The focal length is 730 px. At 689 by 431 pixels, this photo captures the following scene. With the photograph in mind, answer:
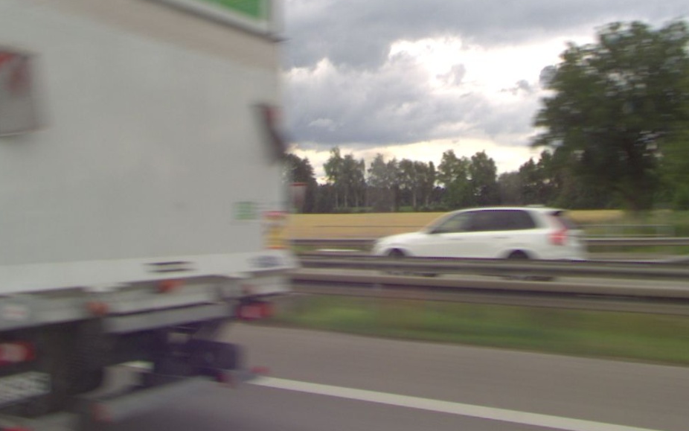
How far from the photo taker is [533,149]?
54669mm

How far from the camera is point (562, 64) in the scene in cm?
5458

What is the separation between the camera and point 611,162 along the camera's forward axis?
51.5 m

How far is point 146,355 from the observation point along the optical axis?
3678mm

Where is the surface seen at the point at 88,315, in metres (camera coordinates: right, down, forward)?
(-1.03, 0.39, 2.94)

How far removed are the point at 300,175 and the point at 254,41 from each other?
0.77m

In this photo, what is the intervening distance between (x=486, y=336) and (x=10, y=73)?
281 inches

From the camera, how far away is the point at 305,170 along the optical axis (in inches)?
163

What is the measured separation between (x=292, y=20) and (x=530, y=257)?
1269cm

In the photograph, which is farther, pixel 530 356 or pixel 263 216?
pixel 530 356

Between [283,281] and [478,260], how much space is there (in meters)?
10.7

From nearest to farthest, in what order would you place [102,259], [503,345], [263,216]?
[102,259] < [263,216] < [503,345]

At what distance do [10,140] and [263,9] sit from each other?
1395 millimetres

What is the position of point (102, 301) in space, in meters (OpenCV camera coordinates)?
(-0.96, 0.33, 2.91)

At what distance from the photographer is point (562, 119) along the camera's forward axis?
5020 centimetres

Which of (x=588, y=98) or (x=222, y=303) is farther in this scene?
(x=588, y=98)

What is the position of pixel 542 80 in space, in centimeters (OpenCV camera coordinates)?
(1602, -1051, 5879)

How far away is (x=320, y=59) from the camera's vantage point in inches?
170

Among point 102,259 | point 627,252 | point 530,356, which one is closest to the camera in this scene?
point 102,259

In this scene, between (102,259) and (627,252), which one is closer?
(102,259)

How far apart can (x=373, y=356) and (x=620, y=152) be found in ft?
178

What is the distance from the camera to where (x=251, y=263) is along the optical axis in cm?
367

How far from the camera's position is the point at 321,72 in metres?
4.31
